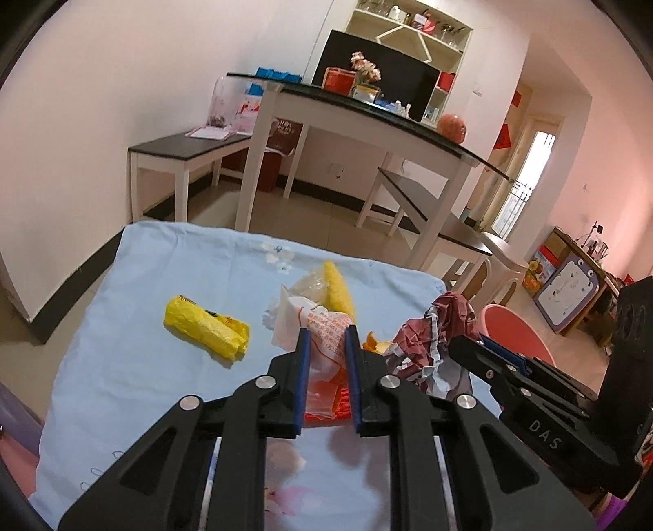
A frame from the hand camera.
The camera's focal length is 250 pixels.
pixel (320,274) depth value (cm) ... 30.4
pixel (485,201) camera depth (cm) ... 289.7
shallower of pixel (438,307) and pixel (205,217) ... pixel (438,307)
